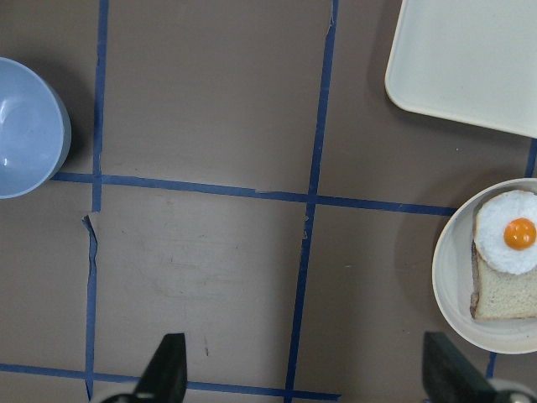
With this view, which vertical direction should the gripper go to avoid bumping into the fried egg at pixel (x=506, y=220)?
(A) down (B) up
A
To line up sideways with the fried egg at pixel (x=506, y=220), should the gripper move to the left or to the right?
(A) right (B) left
A
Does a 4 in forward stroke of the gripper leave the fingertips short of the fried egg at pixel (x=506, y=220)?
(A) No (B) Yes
B
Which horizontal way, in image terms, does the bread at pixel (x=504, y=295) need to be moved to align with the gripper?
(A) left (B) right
A
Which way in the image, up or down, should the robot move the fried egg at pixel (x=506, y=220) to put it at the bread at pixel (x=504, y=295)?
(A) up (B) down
B
